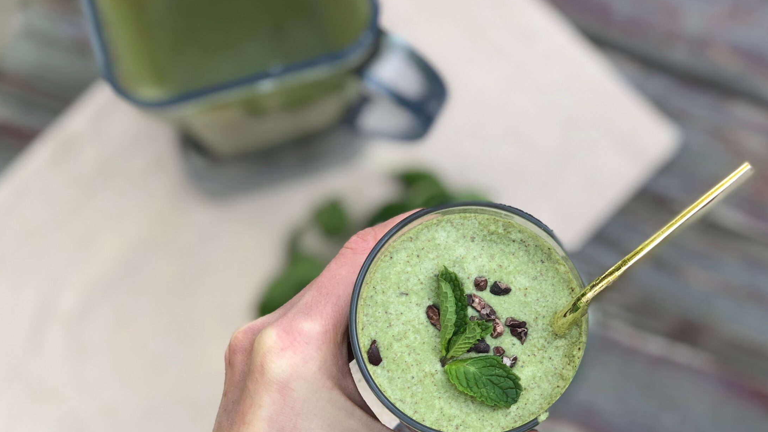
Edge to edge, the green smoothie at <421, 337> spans 7.9 cm.
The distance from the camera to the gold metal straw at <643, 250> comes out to 34.5 cm.
